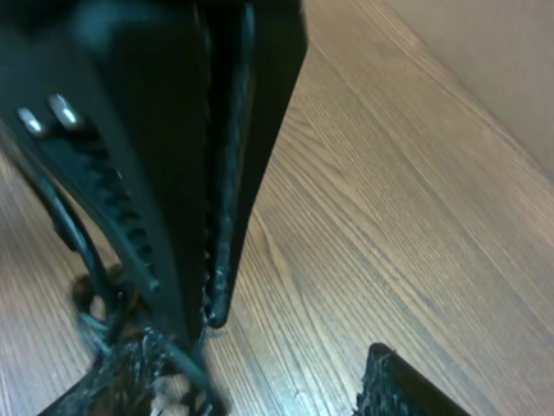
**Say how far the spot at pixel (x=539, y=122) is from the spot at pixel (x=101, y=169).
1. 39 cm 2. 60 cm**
2. 60 cm

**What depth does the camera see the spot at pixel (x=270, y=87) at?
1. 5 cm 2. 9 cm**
2. 9 cm

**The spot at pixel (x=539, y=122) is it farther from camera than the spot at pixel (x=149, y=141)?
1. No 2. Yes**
2. Yes

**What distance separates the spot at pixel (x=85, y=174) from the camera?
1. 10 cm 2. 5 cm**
1. 10 cm

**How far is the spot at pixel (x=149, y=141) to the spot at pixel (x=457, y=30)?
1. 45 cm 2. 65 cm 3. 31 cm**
2. 65 cm

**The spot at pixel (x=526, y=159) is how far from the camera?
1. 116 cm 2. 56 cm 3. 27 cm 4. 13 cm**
2. 56 cm

